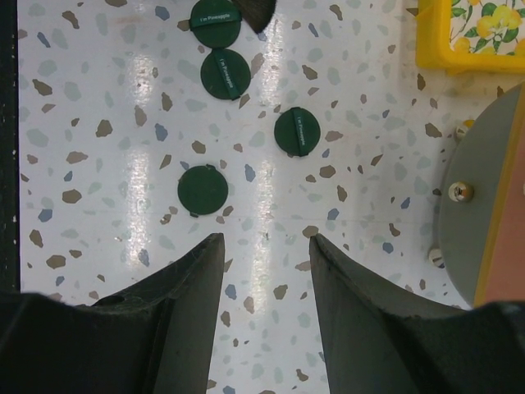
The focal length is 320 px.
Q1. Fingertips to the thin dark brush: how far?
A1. 285 mm.

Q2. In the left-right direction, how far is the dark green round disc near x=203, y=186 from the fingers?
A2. 69 mm left.

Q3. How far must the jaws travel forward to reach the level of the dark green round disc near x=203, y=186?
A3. 151 mm.

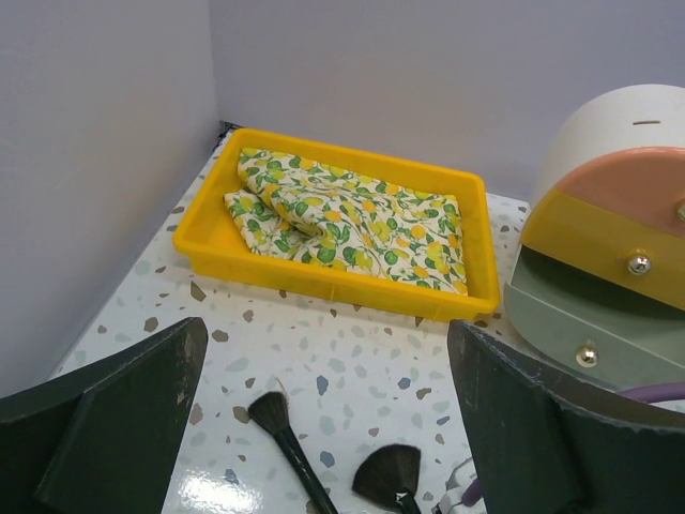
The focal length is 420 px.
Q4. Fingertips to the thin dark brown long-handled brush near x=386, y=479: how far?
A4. 289 mm.

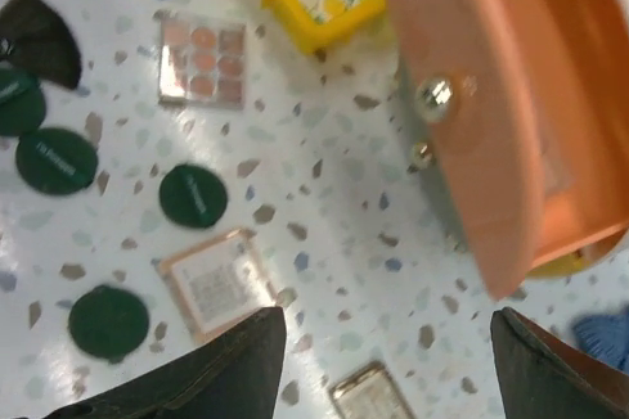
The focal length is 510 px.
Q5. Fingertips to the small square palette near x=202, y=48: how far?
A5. 355 mm.

